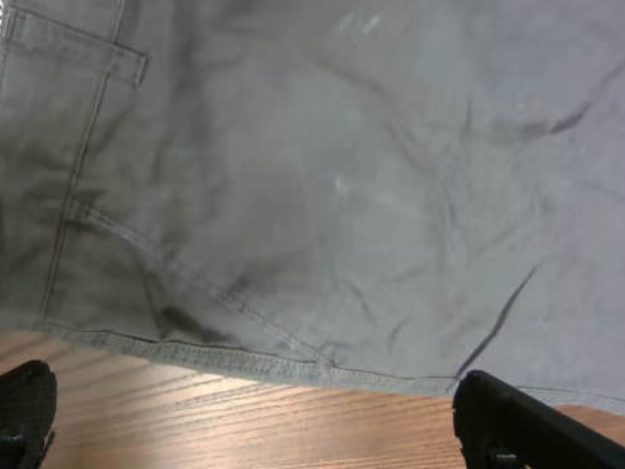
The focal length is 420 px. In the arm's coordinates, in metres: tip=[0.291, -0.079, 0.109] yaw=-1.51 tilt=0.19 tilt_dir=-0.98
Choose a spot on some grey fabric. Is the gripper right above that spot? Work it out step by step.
Grey fabric: at (330, 193)
Where the gripper would land: (216, 217)
Gap right in the picture ≈ 0.057 m
Gap up in the picture ≈ 0.011 m
Picture right, in the arm's axes = (cos(yaw), sin(yaw)) = (cos(-1.51), sin(-1.51)) = (0.061, -0.998)
Picture up, in the arm's axes = (-sin(yaw), cos(yaw)) = (0.998, 0.061)
Move = gap right · picture right + gap up · picture up = 0.057 · (0.061, -0.998) + 0.011 · (0.998, 0.061) = (0.014, -0.056) m
Target = tip + move = (0.291, -0.079) + (0.014, -0.056) = (0.305, -0.135) m
Length of the move = √(0.014² + (-0.056)²) = 0.058 m
Lined up (within 0.02 m)? 0.058 ≥ 0.02, so no
